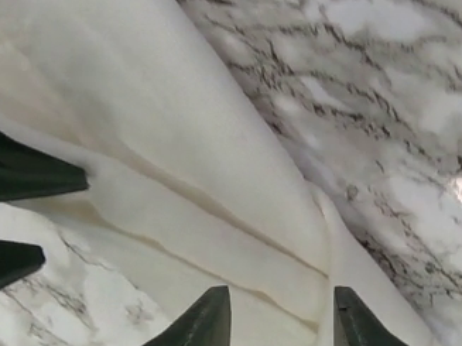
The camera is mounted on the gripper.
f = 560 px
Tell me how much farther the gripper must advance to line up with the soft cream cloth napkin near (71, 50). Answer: Estimated 113 millimetres.
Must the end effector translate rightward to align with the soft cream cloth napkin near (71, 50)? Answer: nope
